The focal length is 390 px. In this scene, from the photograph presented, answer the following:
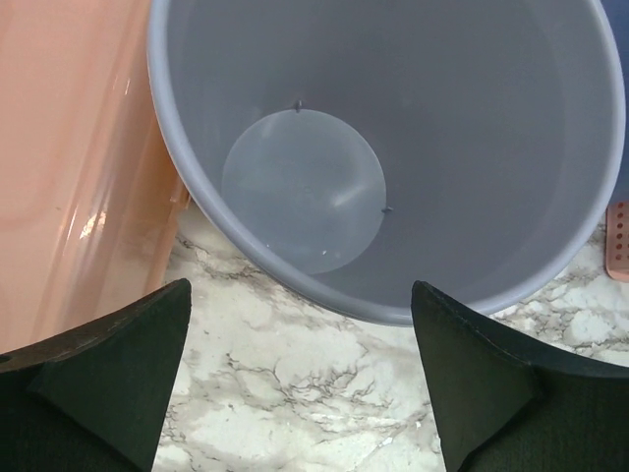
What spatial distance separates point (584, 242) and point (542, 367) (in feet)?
0.527

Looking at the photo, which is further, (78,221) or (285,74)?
(285,74)

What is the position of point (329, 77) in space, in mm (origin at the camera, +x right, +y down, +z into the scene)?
(12, -165, 388)

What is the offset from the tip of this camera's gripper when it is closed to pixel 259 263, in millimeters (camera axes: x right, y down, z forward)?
(-16, -10, 5)

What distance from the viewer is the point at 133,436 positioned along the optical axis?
0.335 feet

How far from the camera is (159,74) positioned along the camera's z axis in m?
0.152

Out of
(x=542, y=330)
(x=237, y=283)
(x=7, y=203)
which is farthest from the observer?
(x=542, y=330)

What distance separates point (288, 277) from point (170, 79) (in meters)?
0.095

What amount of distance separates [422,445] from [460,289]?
33.3 centimetres

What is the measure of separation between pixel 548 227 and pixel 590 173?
37 millimetres

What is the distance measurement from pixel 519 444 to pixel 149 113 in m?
0.236

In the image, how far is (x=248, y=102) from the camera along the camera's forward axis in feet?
1.268

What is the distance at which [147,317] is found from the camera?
0.111 m

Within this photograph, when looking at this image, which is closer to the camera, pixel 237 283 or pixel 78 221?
pixel 78 221

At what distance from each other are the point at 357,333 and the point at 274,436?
143 mm

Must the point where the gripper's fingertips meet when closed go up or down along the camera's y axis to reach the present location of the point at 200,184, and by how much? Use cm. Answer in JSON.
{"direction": "up", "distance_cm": 4.1}

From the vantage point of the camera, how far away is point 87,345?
0.084 m

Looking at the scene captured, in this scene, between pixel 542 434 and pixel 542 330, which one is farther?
pixel 542 330

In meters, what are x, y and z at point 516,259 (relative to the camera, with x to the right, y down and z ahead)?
(0.108, 0.010, 0.208)

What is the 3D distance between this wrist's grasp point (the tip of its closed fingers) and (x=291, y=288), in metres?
0.011

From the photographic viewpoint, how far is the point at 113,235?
0.215 meters

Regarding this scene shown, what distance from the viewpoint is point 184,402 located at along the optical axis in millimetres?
397

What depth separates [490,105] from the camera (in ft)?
0.916

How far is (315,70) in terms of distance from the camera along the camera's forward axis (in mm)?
377

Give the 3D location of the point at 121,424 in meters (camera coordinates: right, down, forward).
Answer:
(-0.049, 0.046, 0.096)

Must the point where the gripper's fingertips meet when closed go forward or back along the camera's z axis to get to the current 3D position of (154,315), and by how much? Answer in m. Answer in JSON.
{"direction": "back", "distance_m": 0.034}

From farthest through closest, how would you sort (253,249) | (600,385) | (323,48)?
(323,48) → (253,249) → (600,385)
